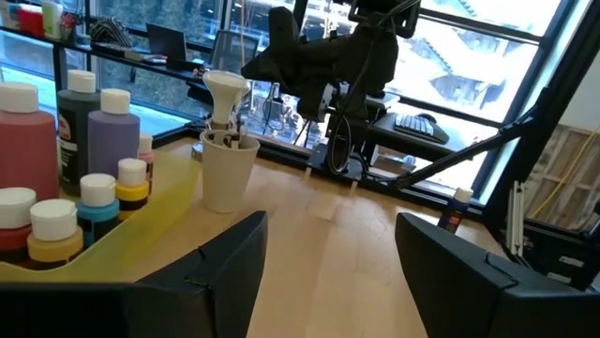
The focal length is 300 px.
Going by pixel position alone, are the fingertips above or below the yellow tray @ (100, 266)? above
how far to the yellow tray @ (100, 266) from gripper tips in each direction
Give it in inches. 7.4 inches to the left / 4.4 inches down / 4.8 inches forward
